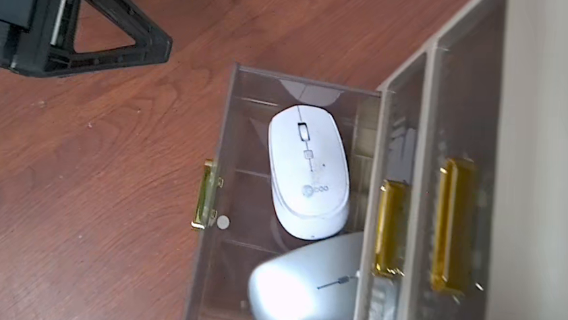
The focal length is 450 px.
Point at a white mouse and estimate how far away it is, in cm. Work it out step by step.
Position in the image: (308, 177)
Endpoints: (271, 176), (348, 168)
Span in pixels = sqrt((348 - 271)**2 + (176 - 168)**2) = 77 px
True span ~ 6.0 cm
Depth = focal length * true span / span in pixels = 450 * 6.0 / 77 = 35.1 cm
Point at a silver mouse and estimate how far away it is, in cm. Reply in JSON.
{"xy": [304, 287], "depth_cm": 33.4}
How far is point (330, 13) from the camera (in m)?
0.418
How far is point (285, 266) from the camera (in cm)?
33.9
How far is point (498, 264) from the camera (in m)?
0.148
